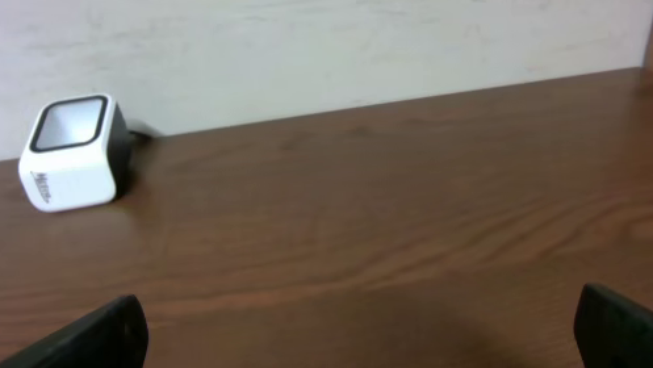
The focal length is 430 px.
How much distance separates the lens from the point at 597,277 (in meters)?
0.296

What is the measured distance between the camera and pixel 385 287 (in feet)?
1.047

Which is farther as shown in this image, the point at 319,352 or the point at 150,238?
the point at 150,238

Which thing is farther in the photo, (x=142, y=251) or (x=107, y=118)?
(x=107, y=118)

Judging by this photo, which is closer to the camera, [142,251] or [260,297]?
[260,297]

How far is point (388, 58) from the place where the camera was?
58.1 centimetres

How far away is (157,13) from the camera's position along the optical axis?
1.742 feet

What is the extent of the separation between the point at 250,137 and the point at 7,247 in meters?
0.281

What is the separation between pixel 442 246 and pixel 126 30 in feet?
1.513

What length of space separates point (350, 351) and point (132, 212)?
29.3 centimetres

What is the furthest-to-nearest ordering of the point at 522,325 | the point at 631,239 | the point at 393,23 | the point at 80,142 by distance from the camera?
the point at 393,23 → the point at 80,142 → the point at 631,239 → the point at 522,325

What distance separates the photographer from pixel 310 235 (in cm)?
38.2

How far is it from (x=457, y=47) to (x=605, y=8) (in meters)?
0.218

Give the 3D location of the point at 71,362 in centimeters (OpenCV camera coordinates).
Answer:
(-4.3, 3.0, 7.6)

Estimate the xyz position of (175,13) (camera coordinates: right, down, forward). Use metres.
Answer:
(-0.186, -0.211, 0.532)

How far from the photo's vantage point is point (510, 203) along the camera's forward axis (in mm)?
383

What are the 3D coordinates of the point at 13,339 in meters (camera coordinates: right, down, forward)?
(-0.230, 0.115, 0.329)

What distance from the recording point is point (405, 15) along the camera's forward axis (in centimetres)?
55.3

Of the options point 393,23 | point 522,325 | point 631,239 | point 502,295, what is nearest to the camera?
point 522,325

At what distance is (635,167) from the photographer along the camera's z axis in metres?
0.403

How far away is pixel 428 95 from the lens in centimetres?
61.4

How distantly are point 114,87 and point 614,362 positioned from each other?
0.616m

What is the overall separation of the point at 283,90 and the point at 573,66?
0.431 m
